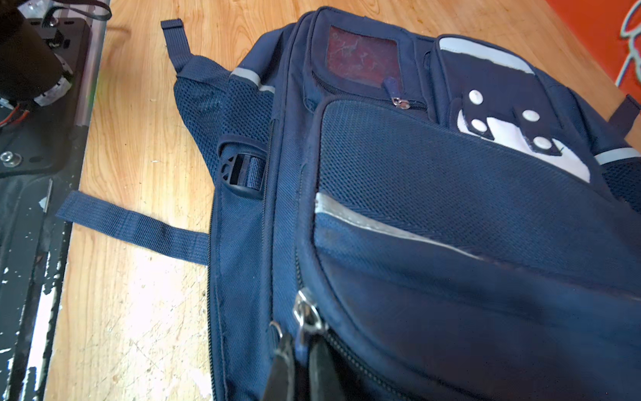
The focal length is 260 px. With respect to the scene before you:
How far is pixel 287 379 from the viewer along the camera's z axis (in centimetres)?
7.1

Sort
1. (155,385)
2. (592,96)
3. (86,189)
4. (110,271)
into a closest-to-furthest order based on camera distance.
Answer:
(155,385) → (110,271) → (86,189) → (592,96)

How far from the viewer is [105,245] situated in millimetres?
209

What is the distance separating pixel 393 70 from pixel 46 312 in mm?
372

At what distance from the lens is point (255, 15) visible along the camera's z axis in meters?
0.36

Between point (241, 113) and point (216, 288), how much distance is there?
5.64 inches

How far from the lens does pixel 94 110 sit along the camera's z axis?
0.26 m

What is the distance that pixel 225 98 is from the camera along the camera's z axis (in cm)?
23.3

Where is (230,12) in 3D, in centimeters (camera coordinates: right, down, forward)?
(-12.7, -24.9, 35.2)

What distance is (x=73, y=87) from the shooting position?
0.847 ft

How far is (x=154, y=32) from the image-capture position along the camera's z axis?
1.031 feet

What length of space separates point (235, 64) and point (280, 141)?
0.19m

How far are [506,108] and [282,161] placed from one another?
0.757ft

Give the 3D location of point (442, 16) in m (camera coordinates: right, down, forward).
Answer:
(0.196, -0.278, 0.427)

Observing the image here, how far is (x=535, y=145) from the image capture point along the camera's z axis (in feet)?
0.78

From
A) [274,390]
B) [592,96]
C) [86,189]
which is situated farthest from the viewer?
[592,96]

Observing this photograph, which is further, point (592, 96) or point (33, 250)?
point (592, 96)

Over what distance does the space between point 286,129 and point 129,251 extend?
0.548ft

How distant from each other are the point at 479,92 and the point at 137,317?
356 millimetres

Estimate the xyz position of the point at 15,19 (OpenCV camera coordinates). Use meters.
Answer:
(-0.258, -0.143, 0.197)

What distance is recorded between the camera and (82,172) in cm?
23.0

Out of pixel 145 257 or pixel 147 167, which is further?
pixel 147 167

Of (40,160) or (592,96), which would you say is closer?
(40,160)
